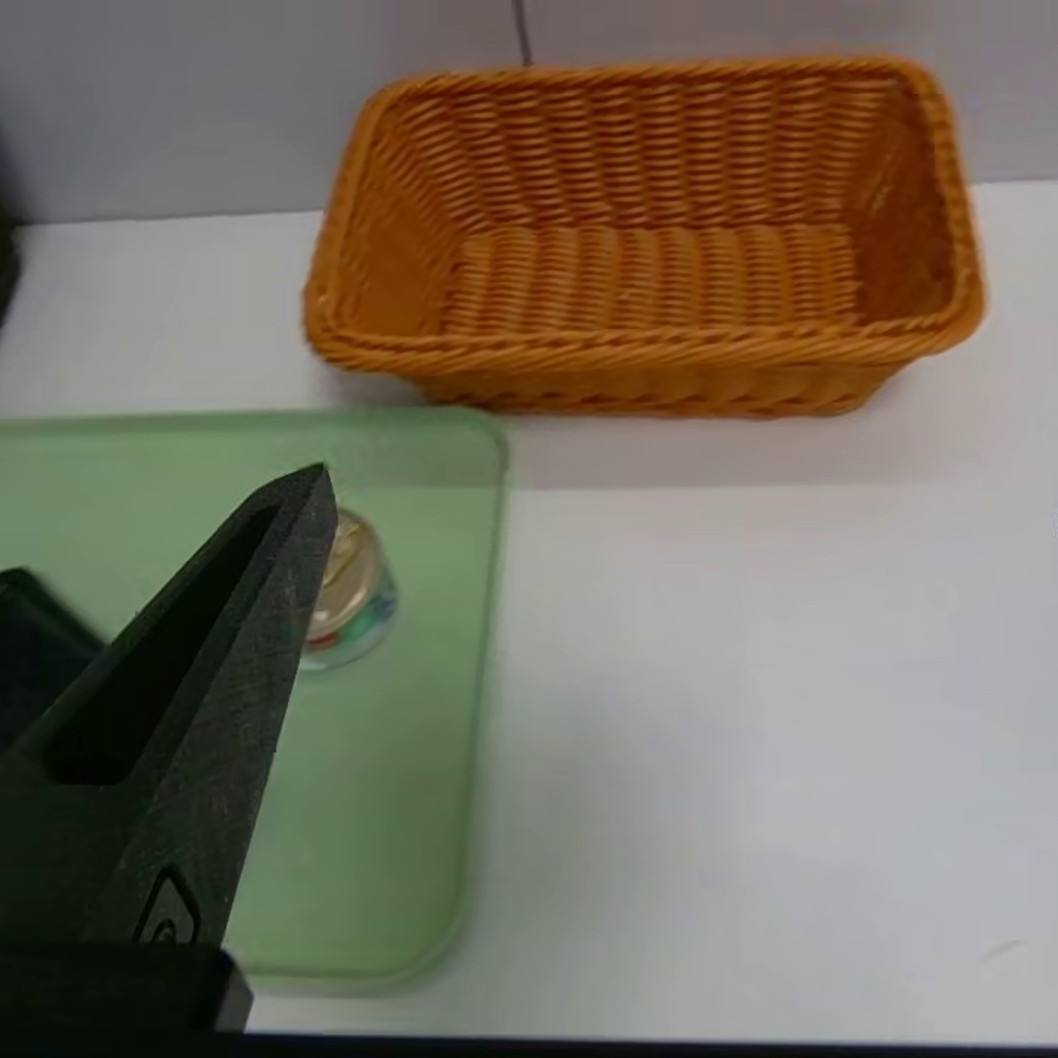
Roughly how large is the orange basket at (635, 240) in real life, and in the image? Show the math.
True size ~ 29.4 cm
Edges: (318, 247), (973, 234)
Size in the image = sqrt((973 - 318)**2 + (247 - 234)**2) = 655 px
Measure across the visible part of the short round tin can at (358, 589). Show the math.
True size ~ 5.9 cm
Edges: (339, 665), (374, 532)
Size in the image = sqrt((374 - 339)**2 + (665 - 532)**2) = 138 px
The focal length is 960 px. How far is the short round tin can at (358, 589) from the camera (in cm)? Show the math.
Depth = focal length * true size / size in the image = 960 * 5.9 / 138 = 41.0 cm
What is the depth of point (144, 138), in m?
0.545
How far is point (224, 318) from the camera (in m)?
0.546
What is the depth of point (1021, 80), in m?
0.494
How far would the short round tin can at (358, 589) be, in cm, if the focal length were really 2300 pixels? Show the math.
Depth = focal length * true size / size in the image = 2300 * 5.9 / 138 = 98.3 cm
